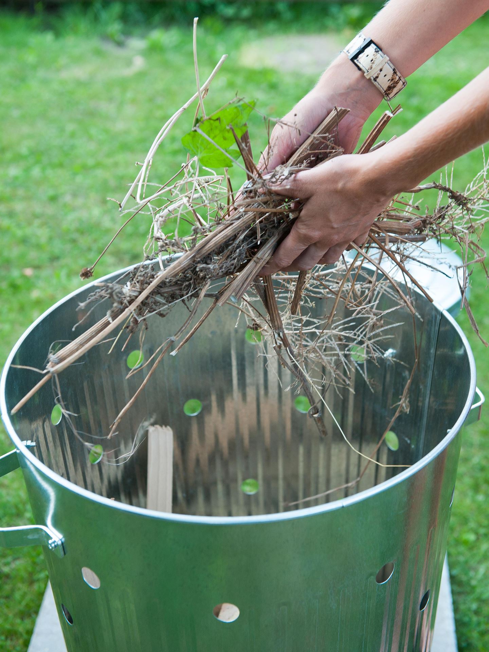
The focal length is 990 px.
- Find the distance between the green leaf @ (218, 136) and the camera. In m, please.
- ~0.909 metres.
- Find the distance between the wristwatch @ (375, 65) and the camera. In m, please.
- ~1.004 metres.
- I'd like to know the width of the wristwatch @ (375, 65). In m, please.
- ~0.030 metres.
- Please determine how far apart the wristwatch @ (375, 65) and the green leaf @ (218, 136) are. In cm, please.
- ~20.3 centimetres.
